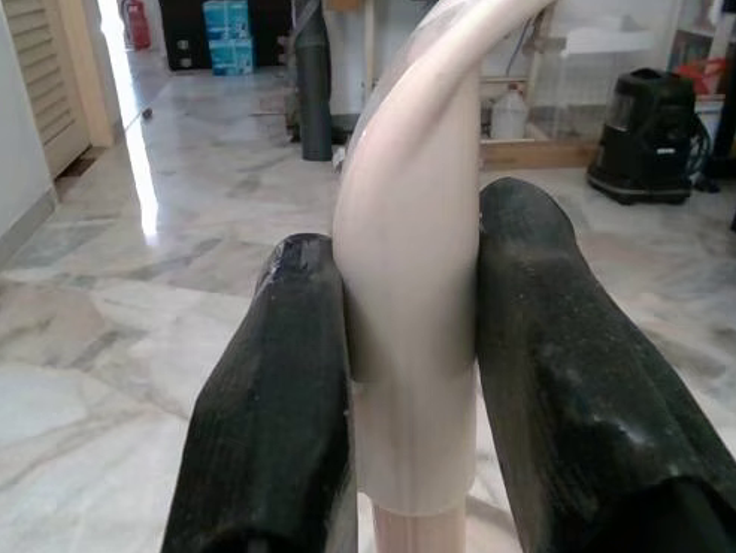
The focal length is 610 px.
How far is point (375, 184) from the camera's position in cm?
7.5

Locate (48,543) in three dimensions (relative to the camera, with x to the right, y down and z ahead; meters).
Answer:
(-0.512, 0.426, 0.952)

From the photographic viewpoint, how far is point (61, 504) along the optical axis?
1.013 m

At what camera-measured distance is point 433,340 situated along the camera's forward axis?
0.283 ft

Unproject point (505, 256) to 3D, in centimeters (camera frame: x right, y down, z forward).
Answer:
(1.8, -0.3, 8.0)

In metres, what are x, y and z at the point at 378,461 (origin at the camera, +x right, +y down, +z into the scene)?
(0.002, 0.030, 0.100)

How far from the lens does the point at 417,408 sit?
0.304 feet

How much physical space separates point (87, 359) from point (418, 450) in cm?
142.0

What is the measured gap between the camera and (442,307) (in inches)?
3.27

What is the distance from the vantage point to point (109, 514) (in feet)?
3.264

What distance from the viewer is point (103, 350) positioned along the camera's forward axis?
54.23 inches

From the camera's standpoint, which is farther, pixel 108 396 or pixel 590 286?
pixel 108 396

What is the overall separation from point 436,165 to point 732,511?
2.11 inches

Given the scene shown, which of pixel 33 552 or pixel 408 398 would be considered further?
pixel 33 552

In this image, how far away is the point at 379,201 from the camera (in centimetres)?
7.6

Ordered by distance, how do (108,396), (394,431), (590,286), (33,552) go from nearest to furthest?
(590,286), (394,431), (33,552), (108,396)

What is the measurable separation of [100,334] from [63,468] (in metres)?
0.426

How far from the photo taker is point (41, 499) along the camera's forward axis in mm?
1019

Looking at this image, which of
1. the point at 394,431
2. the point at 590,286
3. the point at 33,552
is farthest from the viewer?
the point at 33,552

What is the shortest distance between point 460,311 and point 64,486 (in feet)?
3.804

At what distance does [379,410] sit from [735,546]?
0.047 meters

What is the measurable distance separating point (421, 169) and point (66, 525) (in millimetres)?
1115
